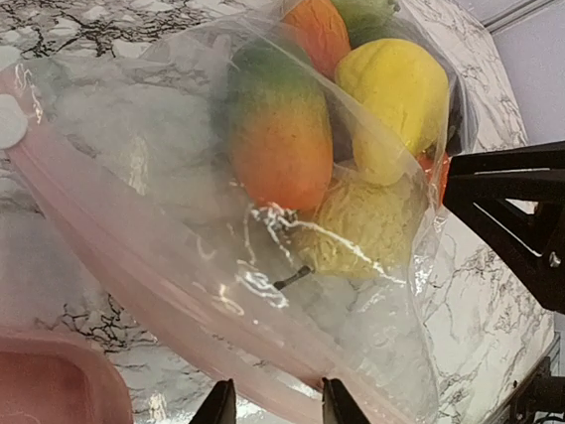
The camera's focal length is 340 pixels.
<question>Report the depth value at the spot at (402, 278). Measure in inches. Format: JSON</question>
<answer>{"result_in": 10.4}</answer>
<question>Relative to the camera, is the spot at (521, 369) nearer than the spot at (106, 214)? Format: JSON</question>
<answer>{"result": false}</answer>
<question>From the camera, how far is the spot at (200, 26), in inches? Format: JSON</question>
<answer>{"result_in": 8.3}</answer>
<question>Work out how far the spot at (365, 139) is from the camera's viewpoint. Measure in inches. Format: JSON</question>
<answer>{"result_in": 6.2}</answer>
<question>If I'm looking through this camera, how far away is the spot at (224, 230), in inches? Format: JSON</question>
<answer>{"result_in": 7.4}</answer>
